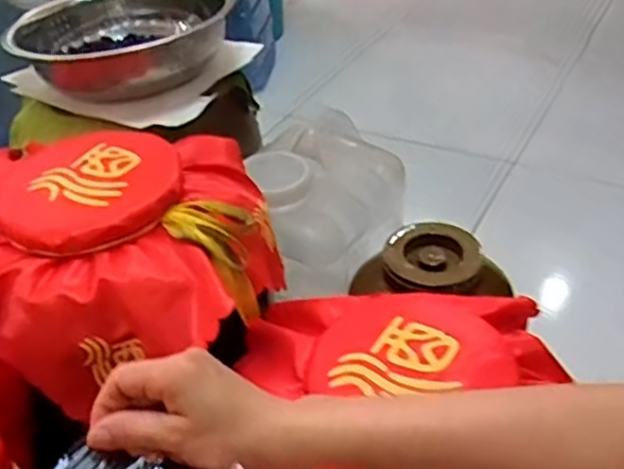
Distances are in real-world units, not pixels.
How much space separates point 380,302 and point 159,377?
34.6cm

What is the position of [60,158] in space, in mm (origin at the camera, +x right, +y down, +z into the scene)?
(-273, -83, 752)

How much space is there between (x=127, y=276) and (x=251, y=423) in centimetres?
32.9

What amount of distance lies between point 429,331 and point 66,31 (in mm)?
694

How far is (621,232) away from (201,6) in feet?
3.080

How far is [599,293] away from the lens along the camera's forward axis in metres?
1.593

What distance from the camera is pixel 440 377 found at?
1.890 feet

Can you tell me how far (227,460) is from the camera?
1.192 feet

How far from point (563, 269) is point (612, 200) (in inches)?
12.37

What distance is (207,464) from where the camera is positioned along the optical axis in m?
0.369

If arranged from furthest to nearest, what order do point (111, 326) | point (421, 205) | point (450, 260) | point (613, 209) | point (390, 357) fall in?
point (421, 205) > point (613, 209) > point (450, 260) > point (111, 326) > point (390, 357)

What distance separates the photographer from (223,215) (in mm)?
723

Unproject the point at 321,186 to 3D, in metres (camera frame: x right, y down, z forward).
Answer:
(0.013, -0.062, 0.888)

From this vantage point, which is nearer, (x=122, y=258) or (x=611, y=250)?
(x=122, y=258)

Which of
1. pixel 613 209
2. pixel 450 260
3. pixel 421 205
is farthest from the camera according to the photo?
pixel 421 205

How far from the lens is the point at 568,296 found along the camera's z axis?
5.411ft

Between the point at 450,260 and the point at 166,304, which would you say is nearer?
the point at 166,304

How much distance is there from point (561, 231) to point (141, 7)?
980 mm

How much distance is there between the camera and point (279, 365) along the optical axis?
0.646 m

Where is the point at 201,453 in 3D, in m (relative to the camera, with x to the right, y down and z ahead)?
(-0.058, 0.115, 0.367)

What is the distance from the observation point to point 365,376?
57.4cm

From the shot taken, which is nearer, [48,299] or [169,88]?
[48,299]

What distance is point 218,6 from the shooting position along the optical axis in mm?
970
